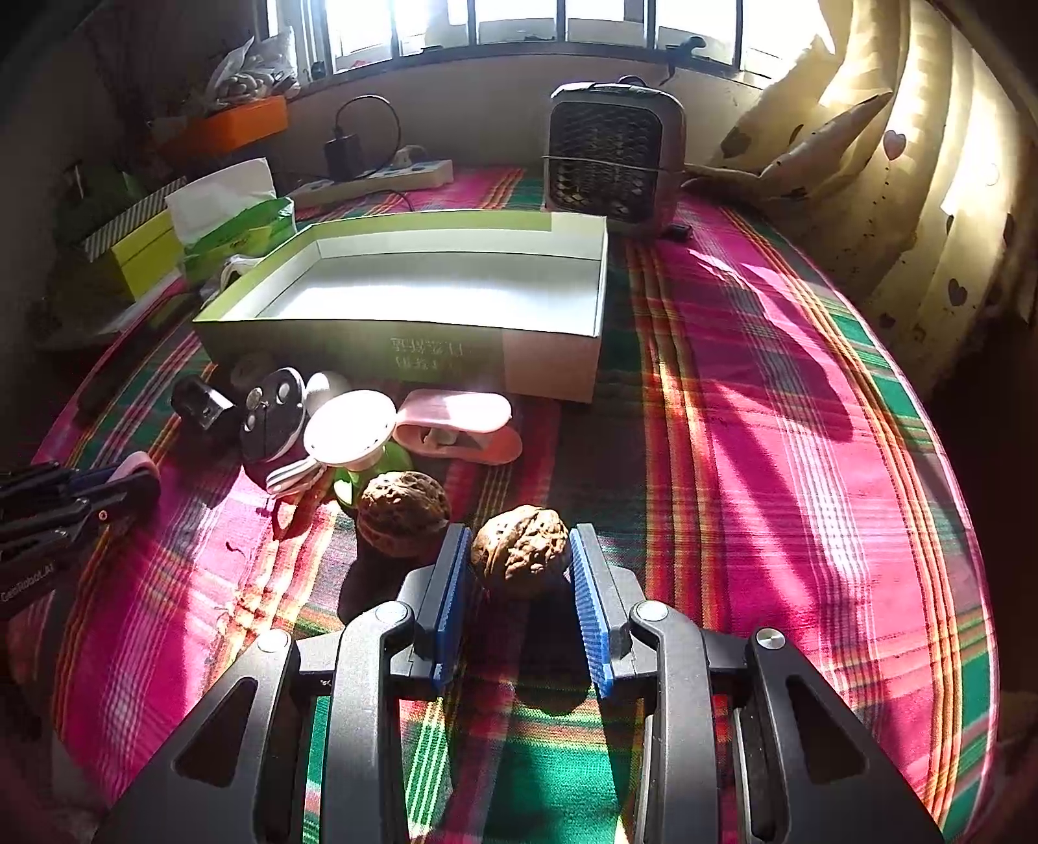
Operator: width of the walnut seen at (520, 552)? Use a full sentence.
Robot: A grasp on the walnut seen at (520, 552) requires a jaw opening of about 2.9 cm.
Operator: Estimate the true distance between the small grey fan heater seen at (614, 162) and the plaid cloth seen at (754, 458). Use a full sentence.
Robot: In the real scene, the small grey fan heater seen at (614, 162) and the plaid cloth seen at (754, 458) are separated by 24.3 cm, point to point.
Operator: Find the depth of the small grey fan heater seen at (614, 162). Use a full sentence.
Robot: From where the picture was taken, the small grey fan heater seen at (614, 162) is about 24.9 cm away.
